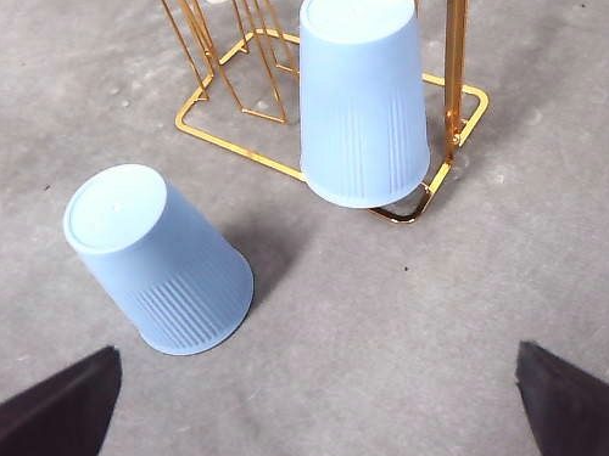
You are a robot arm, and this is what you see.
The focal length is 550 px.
What's the range from the camera to the spot at pixel column 417, row 58 (cm)? Use a full sentence. Answer: In this image, the depth of the spot at pixel column 417, row 58 is roughly 28 cm.
What's the range from the camera to the spot at pixel column 84, row 372 (cm)? Use a full sentence. Answer: In this image, the depth of the spot at pixel column 84, row 372 is roughly 11 cm.
What's the range from the camera to the spot at pixel column 380, row 404 (cm)? Use a full sentence. Answer: In this image, the depth of the spot at pixel column 380, row 404 is roughly 31 cm.
